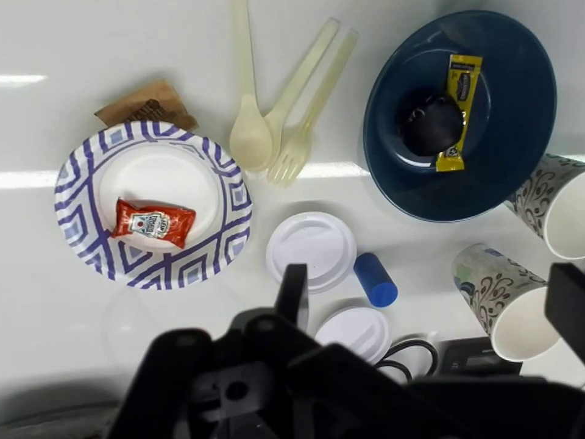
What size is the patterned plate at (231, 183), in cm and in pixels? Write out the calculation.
True span: about 14.6 cm
Edges: (153, 121), (153, 289)
Apparent span = 289 - 121 = 168 px
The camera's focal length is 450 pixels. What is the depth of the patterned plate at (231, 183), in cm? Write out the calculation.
Depth = focal length * true span / apparent span = 450 * 14.6 / 168 = 39.1 cm
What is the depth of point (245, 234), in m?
0.396
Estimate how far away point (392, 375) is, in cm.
55.3
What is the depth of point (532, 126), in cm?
40.8
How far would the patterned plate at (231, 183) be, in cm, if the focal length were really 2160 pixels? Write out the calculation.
Depth = focal length * true span / apparent span = 2160 * 14.6 / 168 = 187.7 cm
